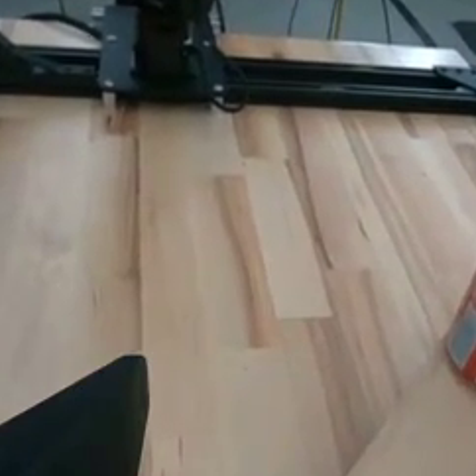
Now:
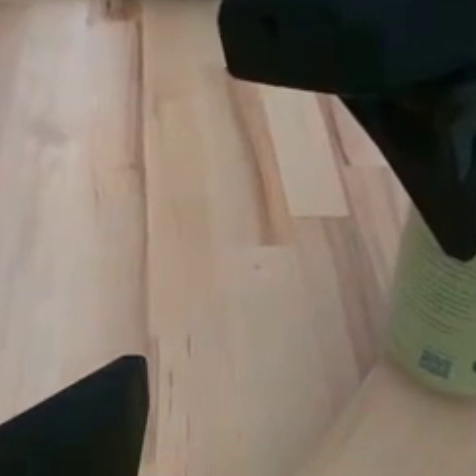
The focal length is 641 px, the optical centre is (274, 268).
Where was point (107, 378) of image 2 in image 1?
on the gripper
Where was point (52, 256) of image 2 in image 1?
[51, 361]
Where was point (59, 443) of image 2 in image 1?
on the gripper
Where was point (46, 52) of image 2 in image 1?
[50, 166]
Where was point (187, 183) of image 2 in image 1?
[180, 288]
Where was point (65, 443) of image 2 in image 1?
on the gripper
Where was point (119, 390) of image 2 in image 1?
on the gripper
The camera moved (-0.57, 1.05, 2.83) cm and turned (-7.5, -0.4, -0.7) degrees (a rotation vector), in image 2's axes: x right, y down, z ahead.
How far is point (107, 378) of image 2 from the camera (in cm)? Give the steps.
In image 1: it moves with the camera, so can't triangulate
Estimated depth ≈ 9.4 cm
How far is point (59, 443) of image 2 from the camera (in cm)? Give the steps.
In image 1: it moves with the camera, so can't triangulate
Estimated depth ≈ 7.2 cm
